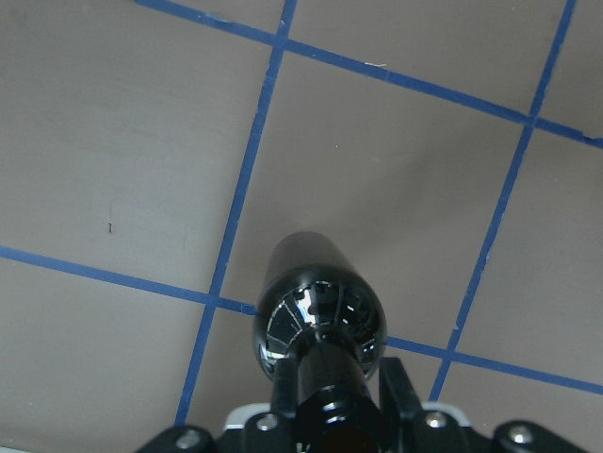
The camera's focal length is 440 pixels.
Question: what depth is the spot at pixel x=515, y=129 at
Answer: 40.4 cm

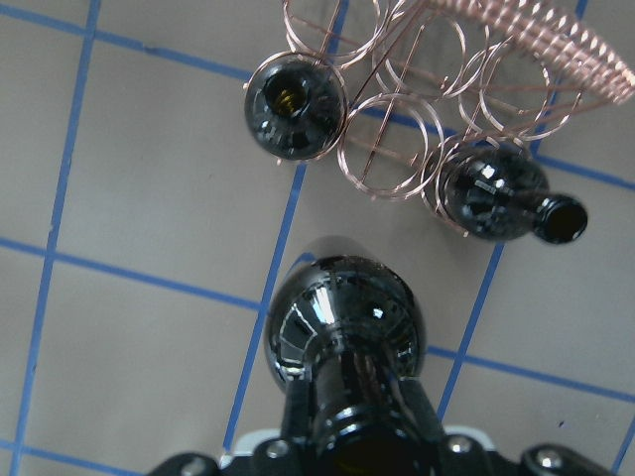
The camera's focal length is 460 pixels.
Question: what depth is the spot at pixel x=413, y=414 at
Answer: 13.0 cm

